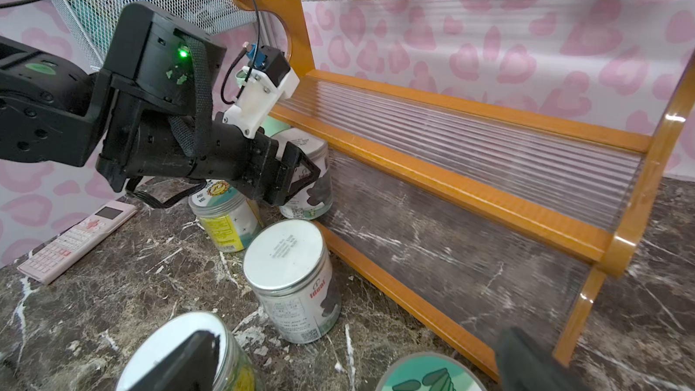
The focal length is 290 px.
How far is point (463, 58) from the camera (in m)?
0.555
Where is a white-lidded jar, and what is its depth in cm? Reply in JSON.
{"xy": [287, 267], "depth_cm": 28.4}
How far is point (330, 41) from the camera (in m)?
0.725
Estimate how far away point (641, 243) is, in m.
0.357
